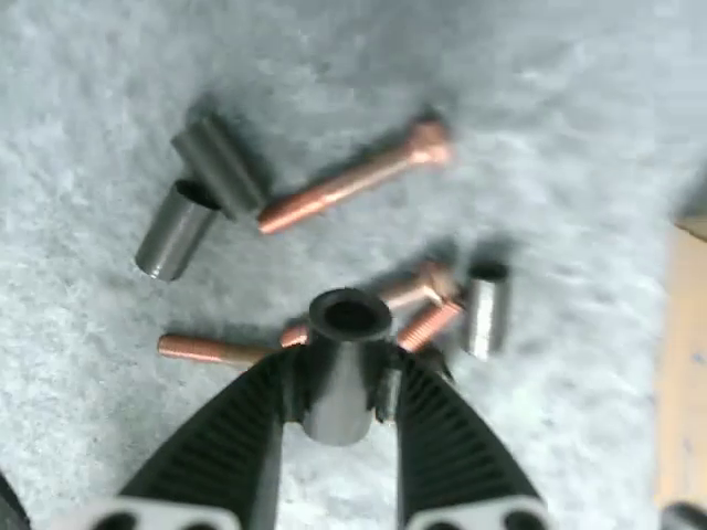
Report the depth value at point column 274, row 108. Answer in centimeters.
16.8 centimeters
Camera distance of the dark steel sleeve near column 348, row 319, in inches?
4.5 inches
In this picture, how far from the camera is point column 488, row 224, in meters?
0.185 meters
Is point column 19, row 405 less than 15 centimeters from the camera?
no
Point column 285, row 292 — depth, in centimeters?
19.8 centimeters
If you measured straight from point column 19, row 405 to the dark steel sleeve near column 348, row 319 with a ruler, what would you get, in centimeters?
19.2 centimeters
